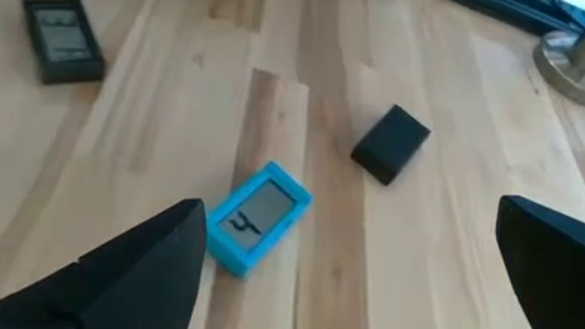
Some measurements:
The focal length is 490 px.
(1) With 12 o'clock as straight ahead, which is closer to the direction of the black block located at [391, 141] for a viewer at the camera looking where it looks: 9 o'clock or 3 o'clock?
Solution: 3 o'clock
(2) Suppose the image is mirrored so that its left and right trade places. Is the black block located at [391, 141] then on the left or right side?
Solution: left
